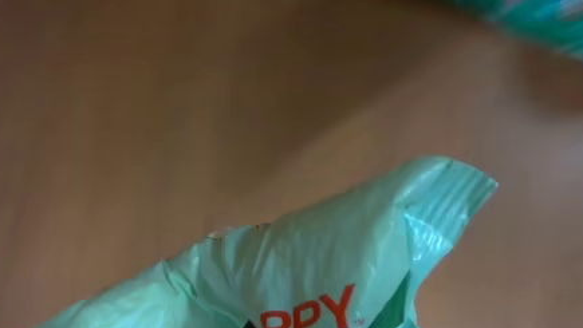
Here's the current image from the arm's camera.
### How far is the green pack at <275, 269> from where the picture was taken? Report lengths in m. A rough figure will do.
Estimated at 0.08 m.

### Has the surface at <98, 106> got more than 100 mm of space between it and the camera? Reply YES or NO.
YES

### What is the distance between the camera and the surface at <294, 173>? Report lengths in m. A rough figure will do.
Approximately 0.26 m.

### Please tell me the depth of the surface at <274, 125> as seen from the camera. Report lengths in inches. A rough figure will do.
Its depth is about 10 in.

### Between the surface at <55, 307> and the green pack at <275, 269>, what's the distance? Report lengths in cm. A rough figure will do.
Approximately 23 cm.

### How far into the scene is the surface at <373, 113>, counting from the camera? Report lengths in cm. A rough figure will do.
Its depth is about 25 cm.

